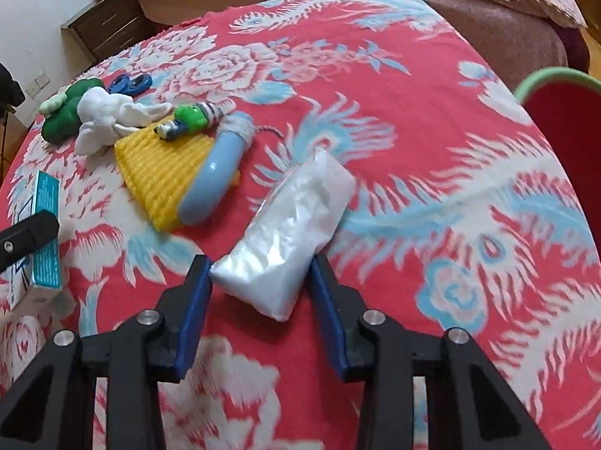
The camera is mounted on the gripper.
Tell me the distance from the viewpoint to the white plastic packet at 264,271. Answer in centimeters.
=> It's roughly 10.6 centimeters from the lens.
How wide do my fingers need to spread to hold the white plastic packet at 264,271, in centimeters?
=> 3.0 centimeters wide.
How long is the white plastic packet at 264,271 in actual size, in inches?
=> It's about 2.7 inches long.
